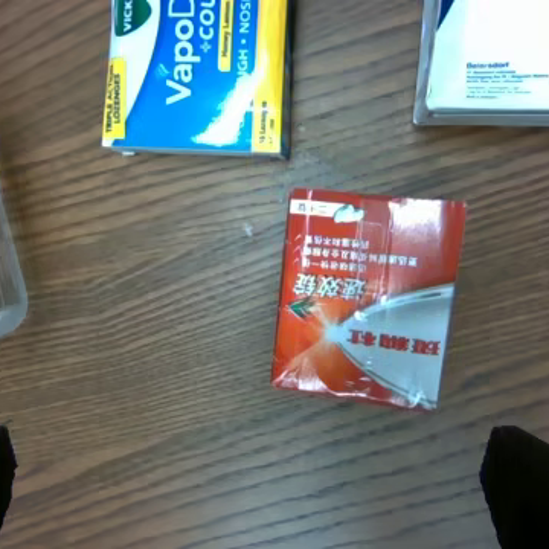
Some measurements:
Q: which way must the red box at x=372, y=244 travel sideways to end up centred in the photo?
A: left
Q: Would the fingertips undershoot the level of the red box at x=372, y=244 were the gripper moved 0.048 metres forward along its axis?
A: Yes.
